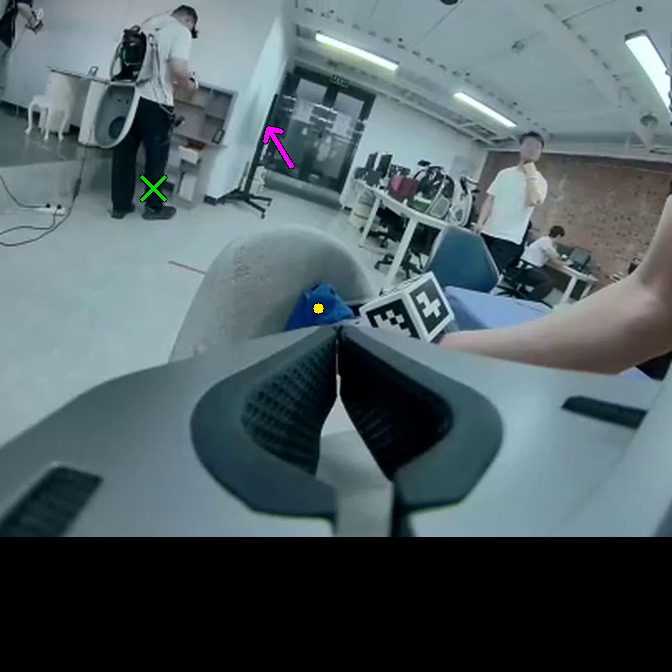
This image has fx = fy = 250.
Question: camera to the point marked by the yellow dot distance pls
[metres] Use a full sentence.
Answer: The camera sees the point marked by the yellow dot at a depth of 0.39 m.

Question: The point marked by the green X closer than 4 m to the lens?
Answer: yep

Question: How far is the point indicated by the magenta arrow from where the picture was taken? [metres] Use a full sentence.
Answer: The point indicated by the magenta arrow is at a depth of 2.66 m.

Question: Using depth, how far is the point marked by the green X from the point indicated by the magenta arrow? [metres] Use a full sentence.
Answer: The vector from the point marked by the green X to the point indicated by the magenta arrow has a length of 1.56 m.

